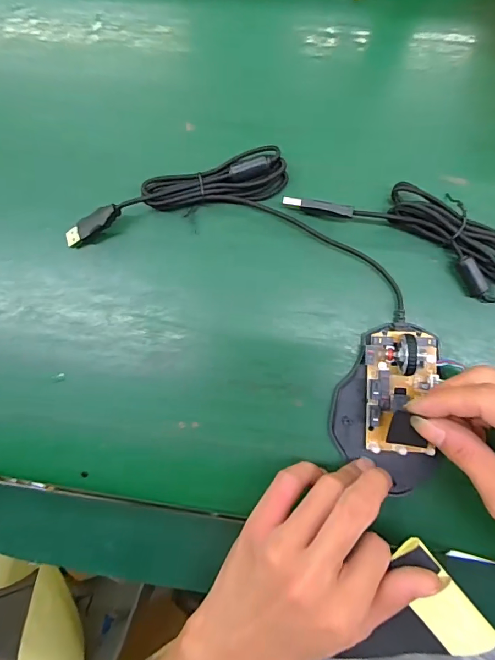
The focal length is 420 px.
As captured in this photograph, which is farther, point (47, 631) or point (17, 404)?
point (47, 631)

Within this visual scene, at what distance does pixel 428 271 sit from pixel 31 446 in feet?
0.998

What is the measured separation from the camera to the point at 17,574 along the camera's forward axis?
0.840 m

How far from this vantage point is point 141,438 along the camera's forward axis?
11.74 inches

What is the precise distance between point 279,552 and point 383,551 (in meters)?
0.061

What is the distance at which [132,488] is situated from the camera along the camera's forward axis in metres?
0.301

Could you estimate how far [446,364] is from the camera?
0.920 feet

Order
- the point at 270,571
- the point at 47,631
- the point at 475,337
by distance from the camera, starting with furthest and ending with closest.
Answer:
the point at 47,631
the point at 475,337
the point at 270,571

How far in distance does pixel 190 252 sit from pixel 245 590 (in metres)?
0.218

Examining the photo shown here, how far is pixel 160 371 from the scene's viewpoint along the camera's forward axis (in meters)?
0.302

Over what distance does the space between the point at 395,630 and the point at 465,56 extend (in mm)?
420

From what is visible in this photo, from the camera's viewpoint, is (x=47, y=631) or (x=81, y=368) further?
(x=47, y=631)

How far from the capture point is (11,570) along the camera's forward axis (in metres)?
0.836

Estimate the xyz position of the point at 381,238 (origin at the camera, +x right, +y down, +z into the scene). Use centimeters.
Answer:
(9.3, -6.3, 29.5)

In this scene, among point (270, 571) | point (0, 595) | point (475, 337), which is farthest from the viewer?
point (0, 595)

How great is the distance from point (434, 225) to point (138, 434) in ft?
0.808

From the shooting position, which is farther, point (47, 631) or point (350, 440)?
point (47, 631)

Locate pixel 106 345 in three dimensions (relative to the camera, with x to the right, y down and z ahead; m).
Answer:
(-0.101, 0.011, 0.303)

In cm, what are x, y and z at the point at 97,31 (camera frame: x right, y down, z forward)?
(-11.2, -22.3, 31.7)

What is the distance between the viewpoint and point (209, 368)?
30.4 centimetres

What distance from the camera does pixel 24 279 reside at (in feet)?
1.030

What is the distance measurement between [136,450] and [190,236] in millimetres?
157

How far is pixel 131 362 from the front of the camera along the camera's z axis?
30.0cm
